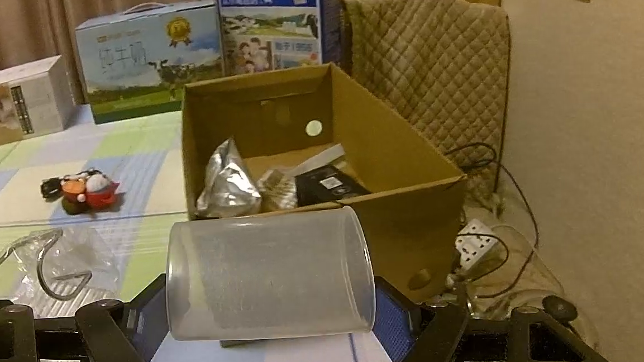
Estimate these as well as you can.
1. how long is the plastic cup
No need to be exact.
6 cm
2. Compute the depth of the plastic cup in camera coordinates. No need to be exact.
12 cm
